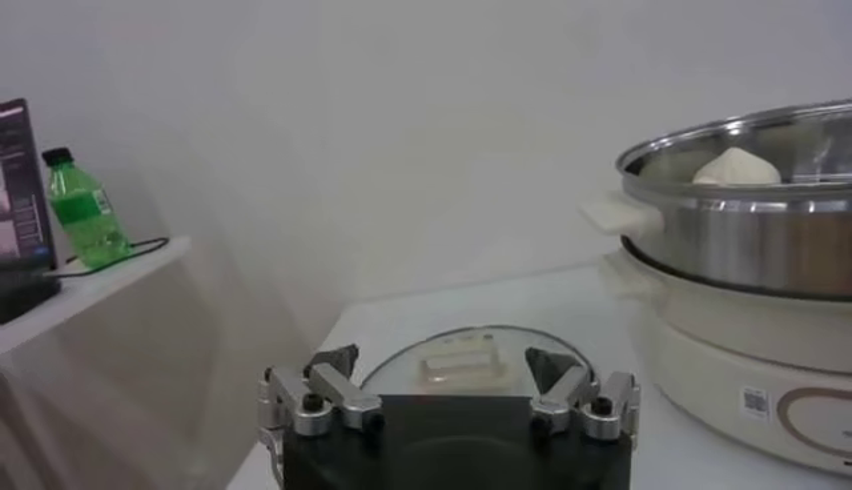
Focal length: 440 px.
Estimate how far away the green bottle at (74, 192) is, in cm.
57.6
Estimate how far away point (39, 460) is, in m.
1.142
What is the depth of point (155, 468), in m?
1.089
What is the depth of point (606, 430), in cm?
14.3
